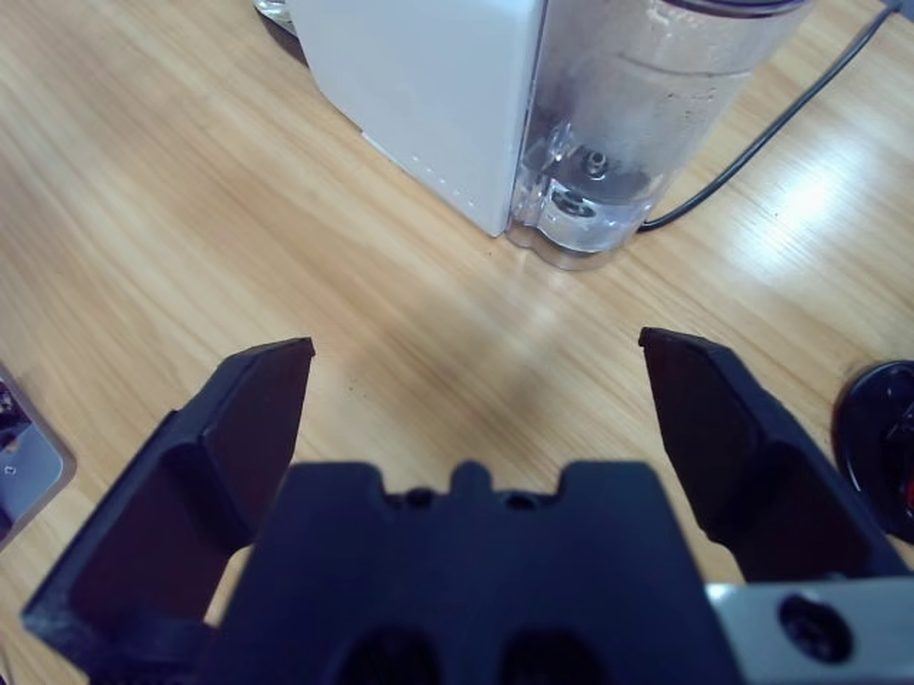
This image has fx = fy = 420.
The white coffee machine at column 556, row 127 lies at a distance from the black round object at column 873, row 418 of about 24.9 centimeters.
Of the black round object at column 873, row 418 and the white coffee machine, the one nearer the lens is the white coffee machine.
